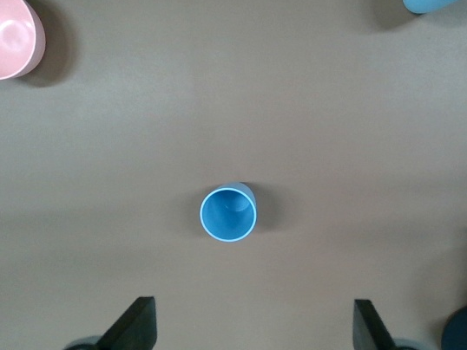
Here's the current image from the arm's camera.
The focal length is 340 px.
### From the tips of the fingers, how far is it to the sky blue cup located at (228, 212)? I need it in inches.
around 16.0 in

